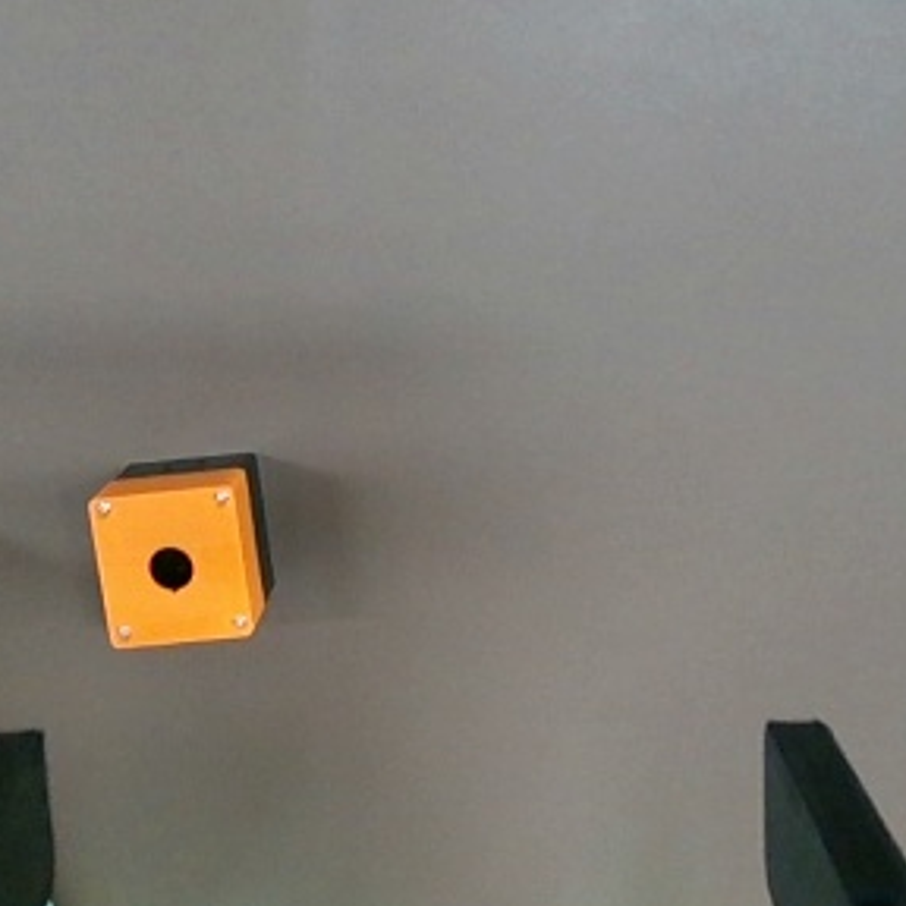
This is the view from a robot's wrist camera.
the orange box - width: 0.081 metres
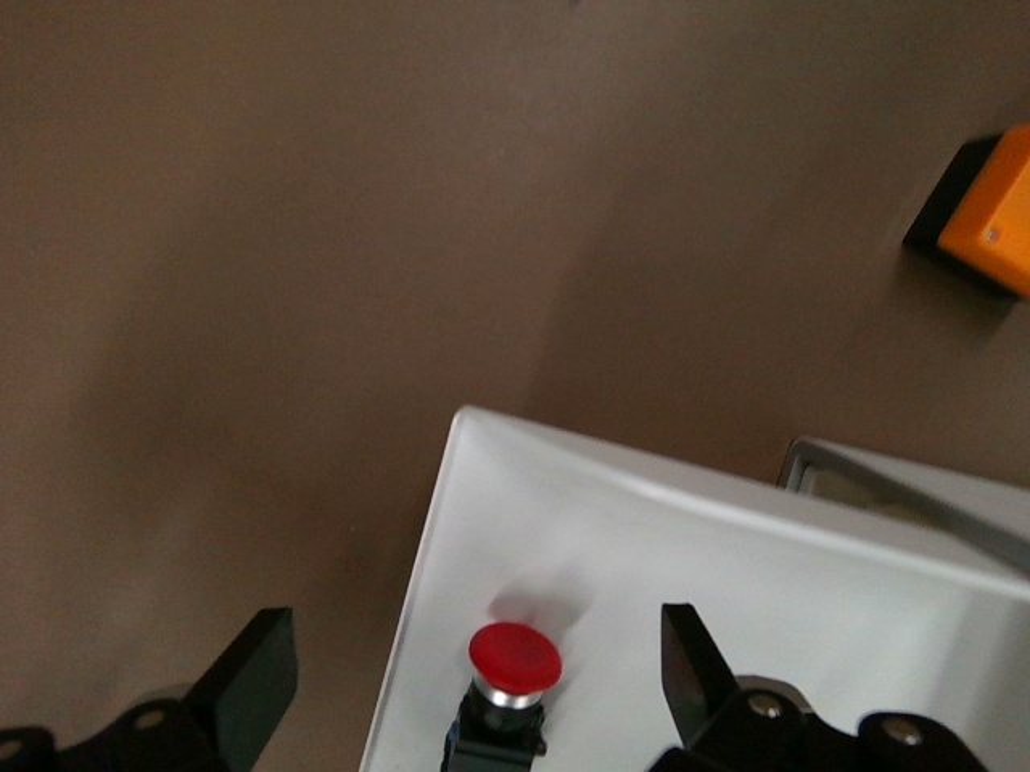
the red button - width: 0.036 metres
